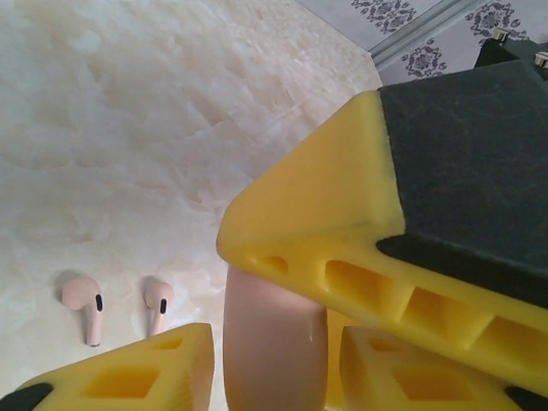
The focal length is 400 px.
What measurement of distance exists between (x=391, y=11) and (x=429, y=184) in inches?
30.72

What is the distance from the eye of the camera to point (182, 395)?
2.68 inches

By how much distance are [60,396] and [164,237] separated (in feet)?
0.620

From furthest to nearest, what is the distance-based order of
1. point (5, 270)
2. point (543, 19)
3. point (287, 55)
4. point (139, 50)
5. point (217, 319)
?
point (543, 19) > point (287, 55) > point (139, 50) > point (217, 319) > point (5, 270)

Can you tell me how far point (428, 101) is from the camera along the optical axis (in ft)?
0.228

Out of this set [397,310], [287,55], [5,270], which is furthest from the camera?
[287,55]

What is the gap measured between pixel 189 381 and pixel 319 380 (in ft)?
0.079

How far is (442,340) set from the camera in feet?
0.201

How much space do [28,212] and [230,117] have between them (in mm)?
192

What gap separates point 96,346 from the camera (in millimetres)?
190

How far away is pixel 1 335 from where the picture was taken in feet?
0.544

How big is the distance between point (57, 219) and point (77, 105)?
7.4cm

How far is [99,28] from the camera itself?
272mm

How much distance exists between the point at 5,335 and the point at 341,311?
0.162 meters

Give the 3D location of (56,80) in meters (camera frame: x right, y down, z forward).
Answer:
(-0.127, -0.073, 0.231)

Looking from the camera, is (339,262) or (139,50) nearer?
(339,262)

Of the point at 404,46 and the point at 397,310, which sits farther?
the point at 404,46

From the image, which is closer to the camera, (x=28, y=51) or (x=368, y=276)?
(x=368, y=276)

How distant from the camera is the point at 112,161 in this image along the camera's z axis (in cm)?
24.0

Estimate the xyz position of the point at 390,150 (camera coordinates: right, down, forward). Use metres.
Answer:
(0.017, -0.008, 0.060)

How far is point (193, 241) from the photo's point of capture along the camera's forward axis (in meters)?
0.263

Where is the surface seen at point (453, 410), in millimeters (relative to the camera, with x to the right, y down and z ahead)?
(27, 30, 59)

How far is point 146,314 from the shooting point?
21.9cm
